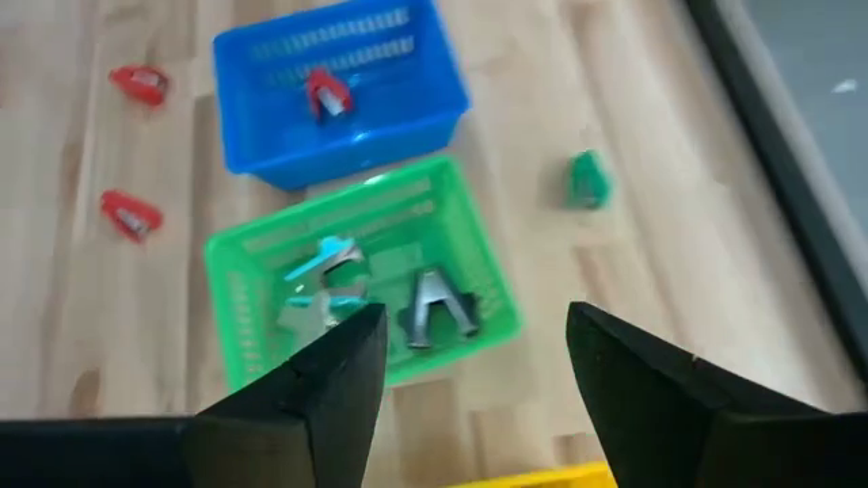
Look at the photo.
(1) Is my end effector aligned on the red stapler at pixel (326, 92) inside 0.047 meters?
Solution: Nope.
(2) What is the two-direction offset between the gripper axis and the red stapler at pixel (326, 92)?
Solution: 9.8 centimeters to the left, 4.7 centimeters up.
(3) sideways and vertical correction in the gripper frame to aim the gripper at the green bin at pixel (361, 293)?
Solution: 6.1 centimeters to the left, 6.9 centimeters down.
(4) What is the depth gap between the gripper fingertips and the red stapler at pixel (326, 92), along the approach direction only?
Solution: ~25.1 centimeters.
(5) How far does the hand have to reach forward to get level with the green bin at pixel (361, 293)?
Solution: ~15.0 centimeters.
